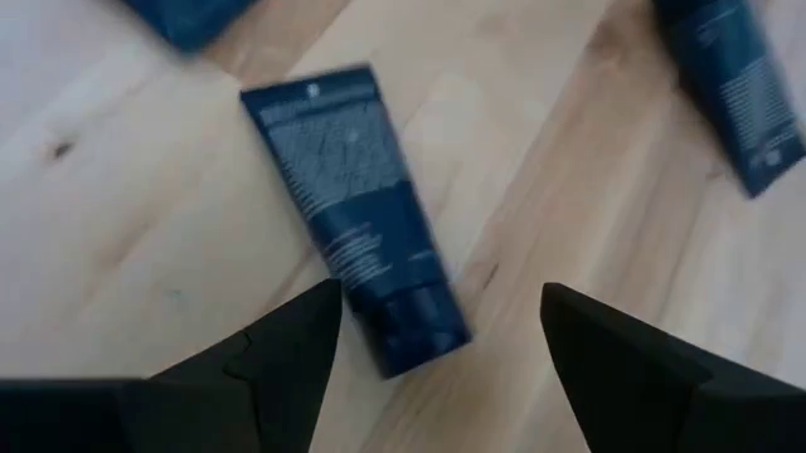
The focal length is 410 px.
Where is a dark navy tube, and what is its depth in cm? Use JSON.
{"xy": [320, 117], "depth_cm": 13.2}
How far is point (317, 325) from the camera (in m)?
0.086
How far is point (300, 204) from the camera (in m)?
0.119
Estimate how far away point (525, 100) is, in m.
0.165
